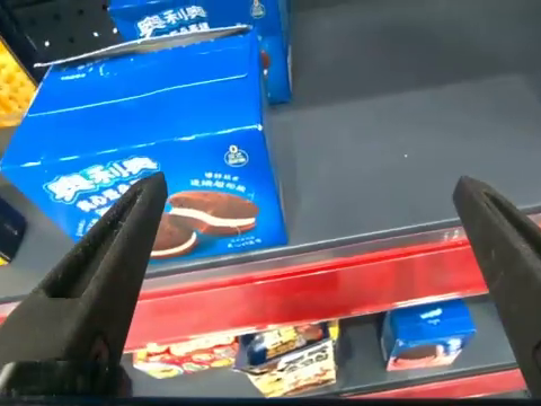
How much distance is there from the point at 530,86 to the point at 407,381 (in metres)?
0.411

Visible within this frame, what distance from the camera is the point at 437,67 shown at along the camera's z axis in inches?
11.11

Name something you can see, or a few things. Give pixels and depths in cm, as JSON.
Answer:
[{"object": "blue cardboard cookie box", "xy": [165, 147], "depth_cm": 14.8}]

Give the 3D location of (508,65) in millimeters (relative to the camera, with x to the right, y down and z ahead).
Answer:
(178, -102, 270)

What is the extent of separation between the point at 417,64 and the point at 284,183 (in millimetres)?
152

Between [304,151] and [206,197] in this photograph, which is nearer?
[206,197]

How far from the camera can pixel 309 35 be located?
13.16 inches

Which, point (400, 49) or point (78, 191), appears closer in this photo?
point (78, 191)

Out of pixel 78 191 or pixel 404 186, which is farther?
pixel 404 186

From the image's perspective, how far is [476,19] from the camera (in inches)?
12.22

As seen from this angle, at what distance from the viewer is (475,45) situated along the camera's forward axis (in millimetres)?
291

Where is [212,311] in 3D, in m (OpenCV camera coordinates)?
(-0.032, 0.061, 0.207)

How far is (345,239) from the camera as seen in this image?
0.204 meters

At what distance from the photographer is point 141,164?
153 mm

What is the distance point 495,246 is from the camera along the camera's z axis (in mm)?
95

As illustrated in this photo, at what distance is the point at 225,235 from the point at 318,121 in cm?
12.2

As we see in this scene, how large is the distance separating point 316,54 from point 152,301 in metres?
0.236

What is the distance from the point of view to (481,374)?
1.624ft
